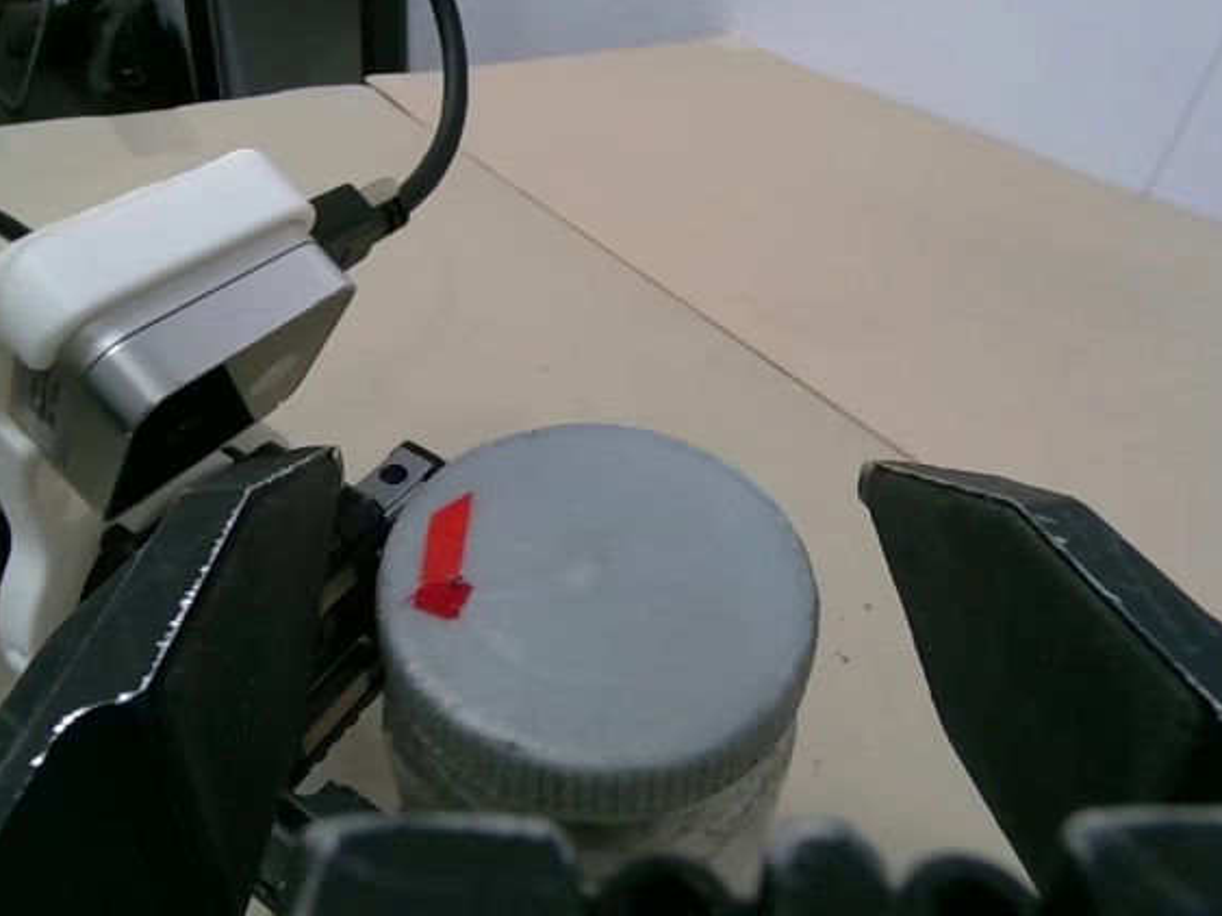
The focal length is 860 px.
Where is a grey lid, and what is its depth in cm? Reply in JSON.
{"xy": [608, 665], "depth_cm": 8.4}
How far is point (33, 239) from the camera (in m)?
0.106
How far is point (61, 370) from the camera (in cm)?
10.7
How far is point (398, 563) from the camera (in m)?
0.095
